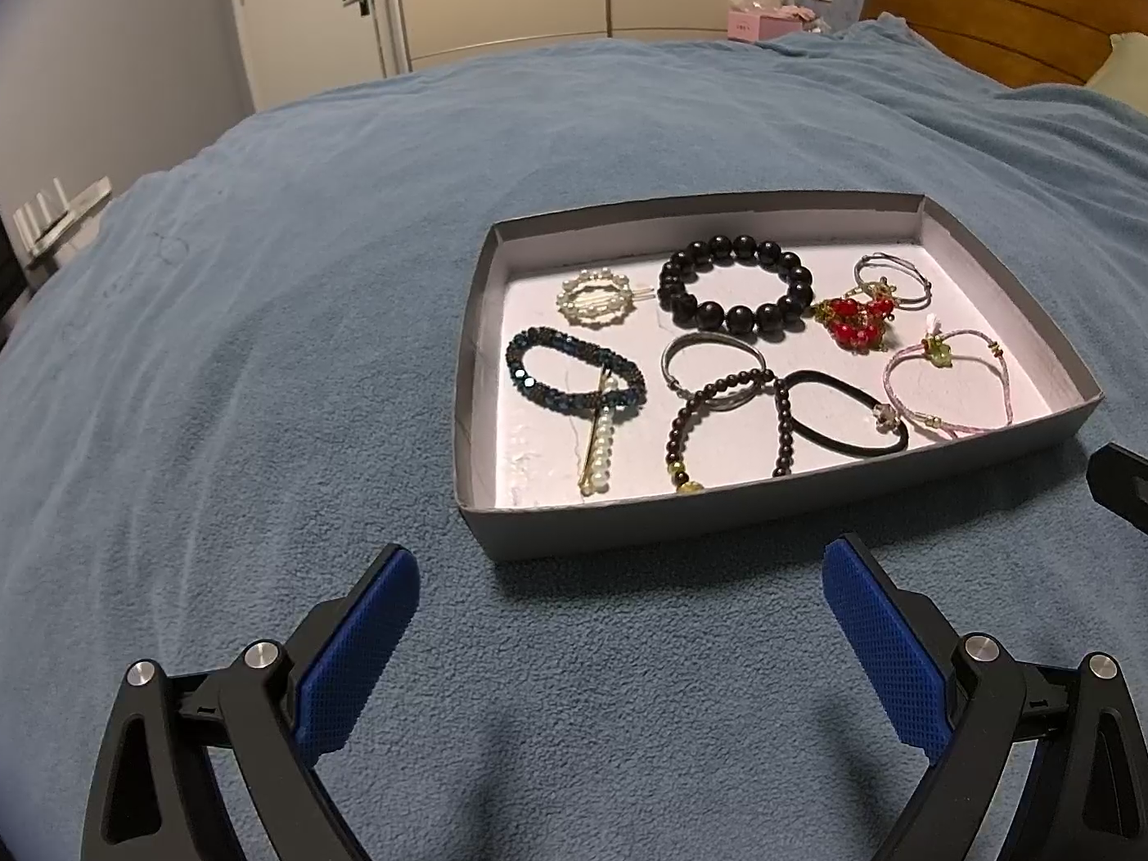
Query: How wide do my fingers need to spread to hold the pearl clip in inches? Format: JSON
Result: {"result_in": 1.6}
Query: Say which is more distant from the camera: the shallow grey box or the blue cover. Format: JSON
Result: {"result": "blue cover"}
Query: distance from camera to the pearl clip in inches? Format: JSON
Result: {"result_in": 10.4}
